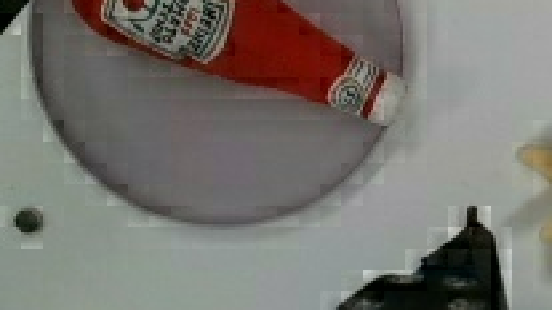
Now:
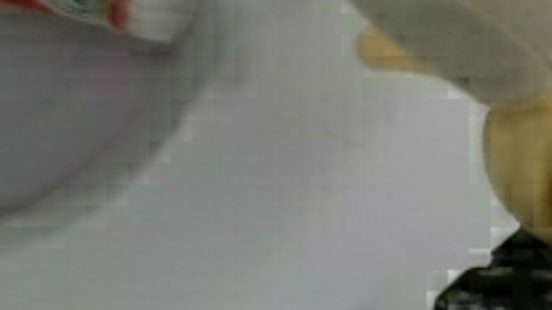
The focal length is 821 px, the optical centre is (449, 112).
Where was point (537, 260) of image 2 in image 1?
on the gripper
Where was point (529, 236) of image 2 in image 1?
on the gripper
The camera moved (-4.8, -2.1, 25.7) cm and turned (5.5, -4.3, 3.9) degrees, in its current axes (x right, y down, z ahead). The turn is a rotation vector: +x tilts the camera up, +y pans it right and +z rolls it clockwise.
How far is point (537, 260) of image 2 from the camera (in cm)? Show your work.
Same point in image 1: it moves with the camera, so can't triangulate
Depth ≈ 14.4 cm
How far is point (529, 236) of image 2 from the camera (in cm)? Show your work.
Same point in image 1: it moves with the camera, so can't triangulate
Depth ≈ 15.3 cm
